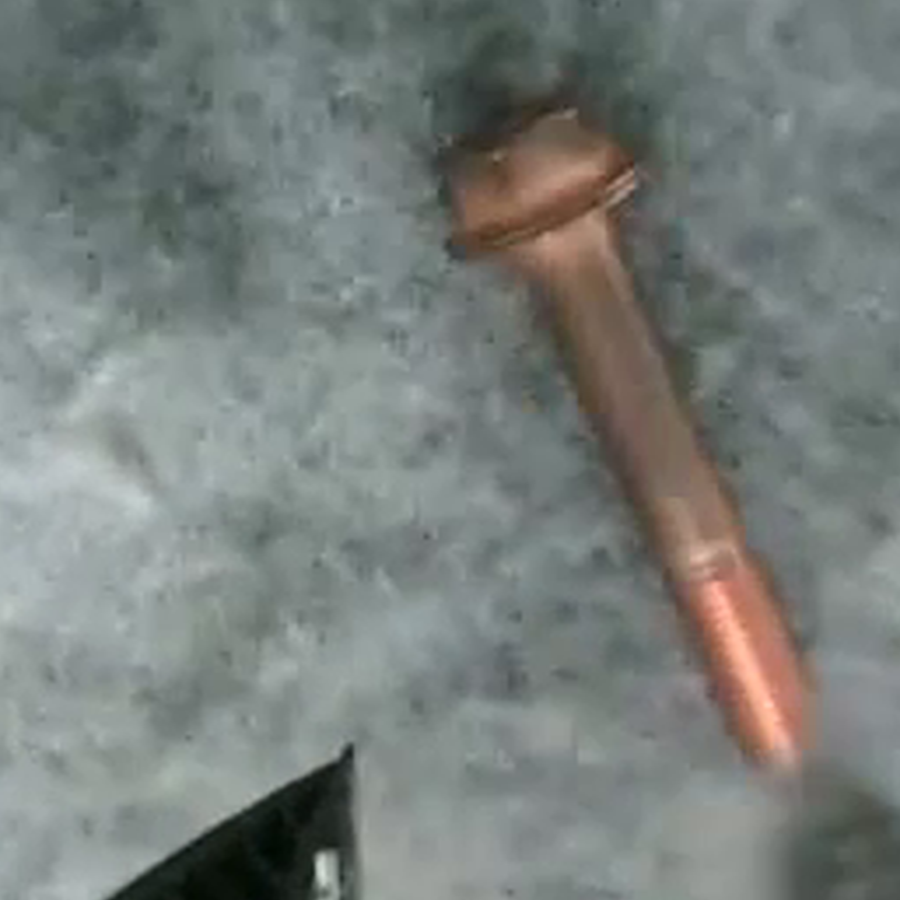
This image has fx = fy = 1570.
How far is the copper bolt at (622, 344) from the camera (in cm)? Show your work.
Physical size ≈ 6.4 cm
Edges: (497, 127), (800, 651)
Size in the image = sqrt((800 - 497)^2 + (651 - 127)^2) = 605 px
Depth = focal length * physical size / size in the image = 1570 * 6.4 / 605 = 16.6 cm
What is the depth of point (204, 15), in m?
0.149
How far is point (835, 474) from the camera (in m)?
0.167
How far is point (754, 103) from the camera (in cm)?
15.7
